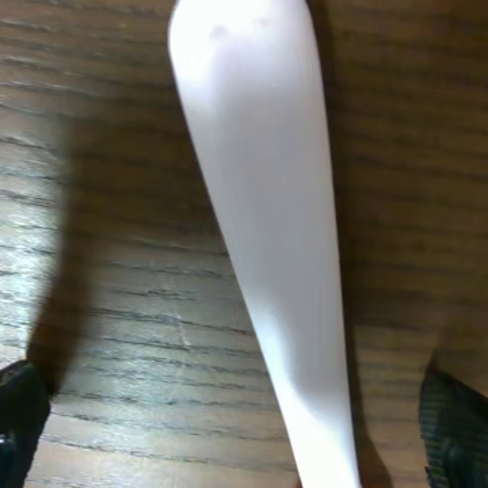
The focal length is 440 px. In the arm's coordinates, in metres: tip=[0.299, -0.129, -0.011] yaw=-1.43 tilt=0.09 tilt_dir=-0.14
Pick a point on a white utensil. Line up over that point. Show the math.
White utensil: at (244, 49)
Going straight down, the gripper lands at: (225, 396)
Error right in the image ≈ 0.003 m
Error up in the image ≈ 0.069 m
Image right, in the arm's axes = (cos(yaw), sin(yaw)) = (cos(-1.43), sin(-1.43)) = (0.140, -0.990)
Image up, in the arm's axes = (-sin(yaw), cos(yaw)) = (0.990, 0.140)
Move = error right × image right + error up × image up = 0.003 × (0.140, -0.990) + 0.069 × (0.990, 0.140) = (0.069, 0.007) m
Goal = tip + move = (0.299, -0.129) + (0.069, 0.007) = (0.368, -0.122) m
Distance to move = √(0.069² + 0.007²) = 0.069 m
Already lined up (within 0.02 m)? 0.069 ≥ 0.02, so no
